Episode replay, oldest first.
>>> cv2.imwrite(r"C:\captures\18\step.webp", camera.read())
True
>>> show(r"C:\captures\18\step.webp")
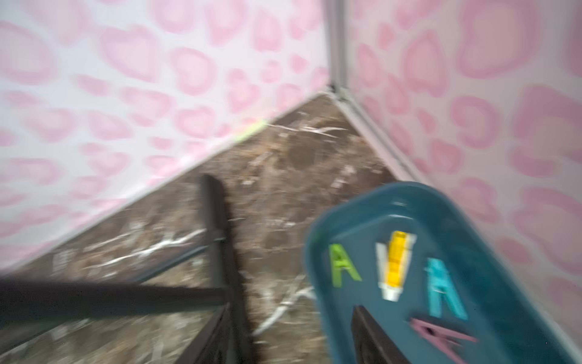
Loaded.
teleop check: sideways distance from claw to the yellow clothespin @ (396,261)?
0.119 metres right.
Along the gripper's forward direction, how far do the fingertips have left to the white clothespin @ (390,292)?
About 0.093 metres.
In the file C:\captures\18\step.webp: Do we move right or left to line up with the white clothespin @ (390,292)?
Right.
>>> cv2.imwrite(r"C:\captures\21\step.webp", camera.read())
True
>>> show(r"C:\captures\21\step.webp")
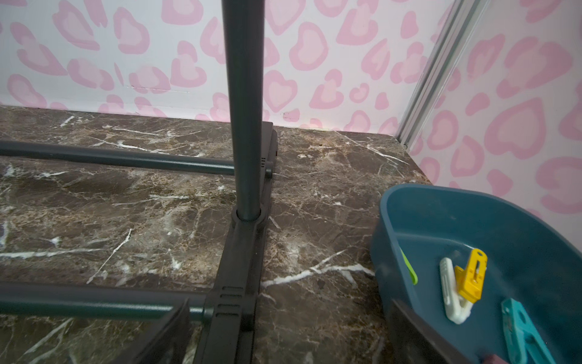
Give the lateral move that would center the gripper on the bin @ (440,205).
0.164 metres right.
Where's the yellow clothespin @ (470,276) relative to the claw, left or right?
Right.
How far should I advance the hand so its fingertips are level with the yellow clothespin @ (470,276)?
About 0.067 metres.
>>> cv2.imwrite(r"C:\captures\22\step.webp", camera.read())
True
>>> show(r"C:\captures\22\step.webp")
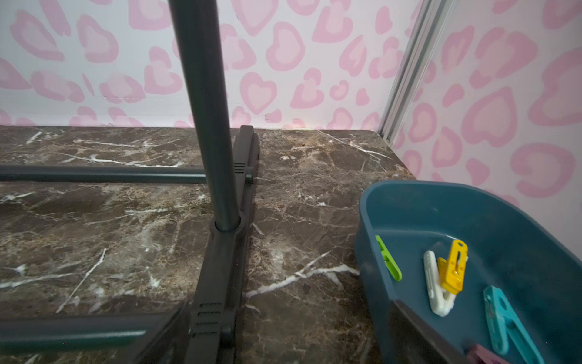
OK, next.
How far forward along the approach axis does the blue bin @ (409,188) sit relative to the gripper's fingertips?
About 0.129 metres.
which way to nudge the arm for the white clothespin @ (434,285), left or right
Right.
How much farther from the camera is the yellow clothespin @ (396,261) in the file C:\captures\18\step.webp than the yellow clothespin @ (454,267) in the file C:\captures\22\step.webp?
0.042 metres.
